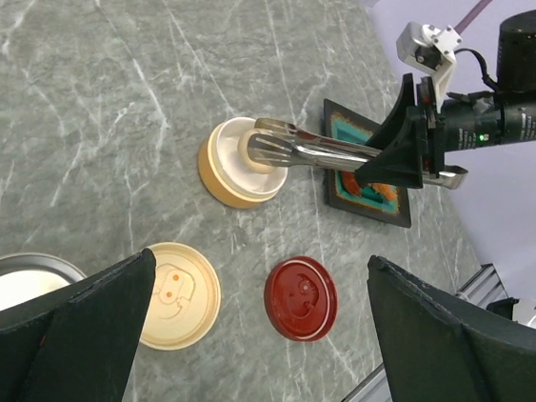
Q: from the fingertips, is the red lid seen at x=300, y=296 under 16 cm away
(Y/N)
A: N.
